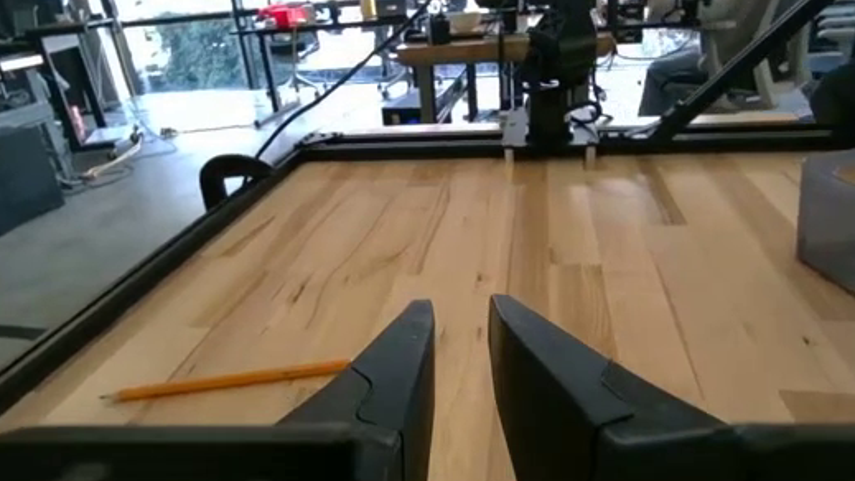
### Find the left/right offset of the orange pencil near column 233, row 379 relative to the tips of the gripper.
That's 5.1 inches left.

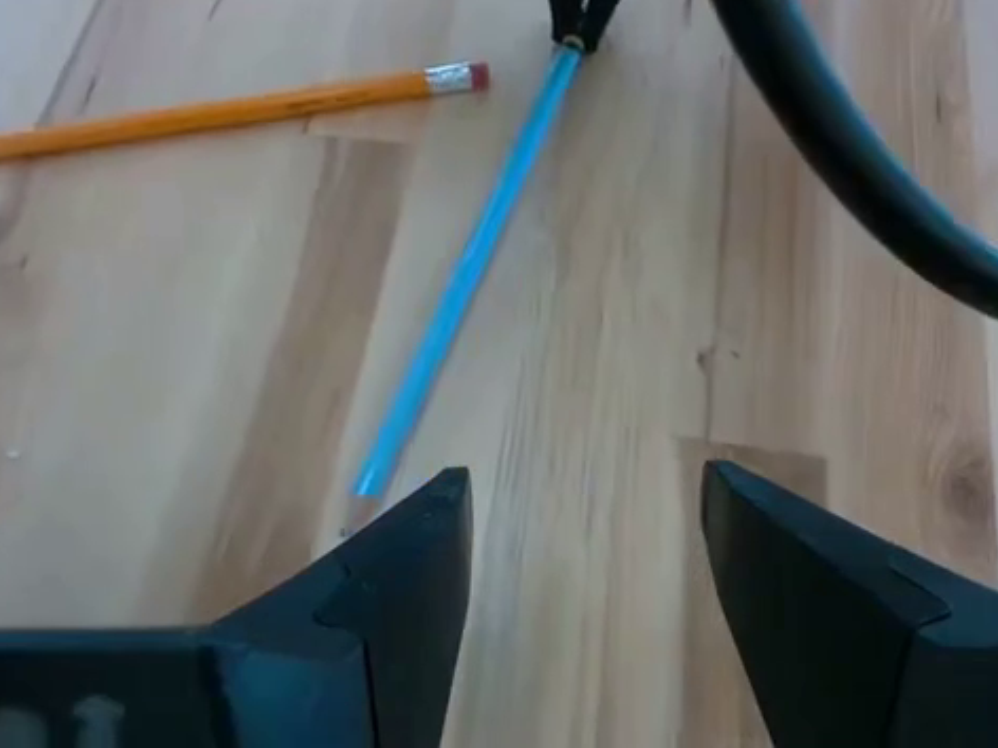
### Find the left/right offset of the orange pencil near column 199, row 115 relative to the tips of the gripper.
That's 4.6 inches left.

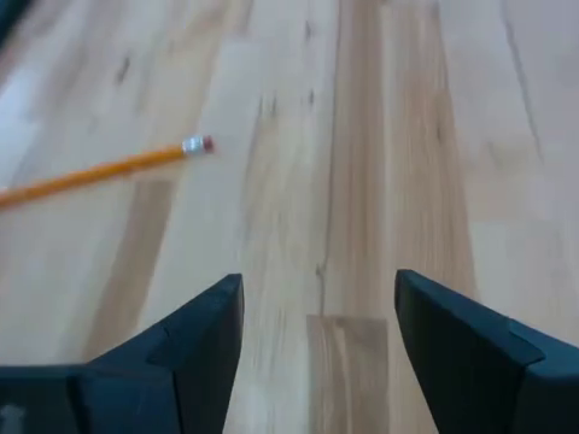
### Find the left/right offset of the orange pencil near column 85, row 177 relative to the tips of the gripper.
That's 5.7 inches left.

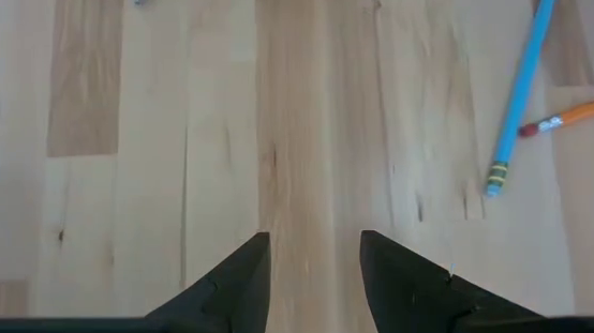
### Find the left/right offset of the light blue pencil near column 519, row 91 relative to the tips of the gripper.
That's 5.1 inches right.

